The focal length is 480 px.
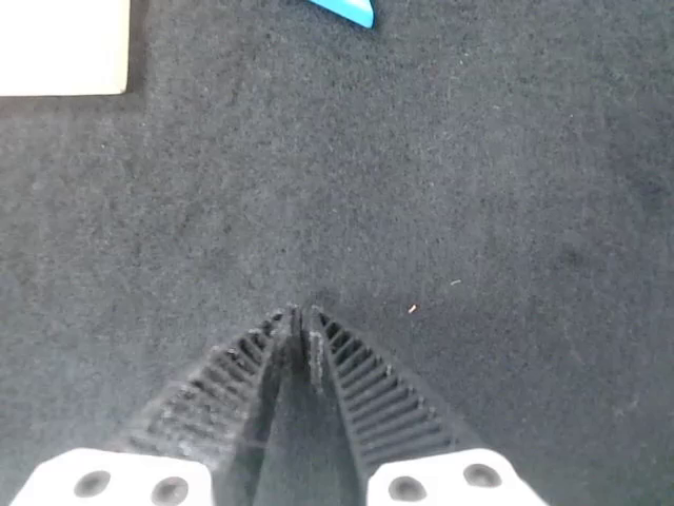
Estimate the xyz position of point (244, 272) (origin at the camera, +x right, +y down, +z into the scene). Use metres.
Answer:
(-0.025, 0.008, 0.141)

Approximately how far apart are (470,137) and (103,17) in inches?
4.54

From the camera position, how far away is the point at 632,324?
137mm

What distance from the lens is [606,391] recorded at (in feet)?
0.447

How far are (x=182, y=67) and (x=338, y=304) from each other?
0.086 metres

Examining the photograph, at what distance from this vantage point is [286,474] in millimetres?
131

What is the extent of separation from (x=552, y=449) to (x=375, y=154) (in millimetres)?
96

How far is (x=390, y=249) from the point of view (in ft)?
0.461

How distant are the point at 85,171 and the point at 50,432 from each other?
0.077 metres

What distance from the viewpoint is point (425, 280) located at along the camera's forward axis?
0.139m

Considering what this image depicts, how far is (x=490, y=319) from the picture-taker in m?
0.138

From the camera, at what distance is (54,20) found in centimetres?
14.4

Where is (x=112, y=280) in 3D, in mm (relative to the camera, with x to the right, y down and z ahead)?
(-64, 10, 141)

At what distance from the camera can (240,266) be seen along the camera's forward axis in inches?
5.54

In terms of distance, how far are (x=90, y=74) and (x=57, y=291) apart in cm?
6.5

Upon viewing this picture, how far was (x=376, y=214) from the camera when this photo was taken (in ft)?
0.464

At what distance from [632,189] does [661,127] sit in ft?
0.067

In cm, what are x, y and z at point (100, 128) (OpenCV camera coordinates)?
(-7.0, -3.6, 14.5)
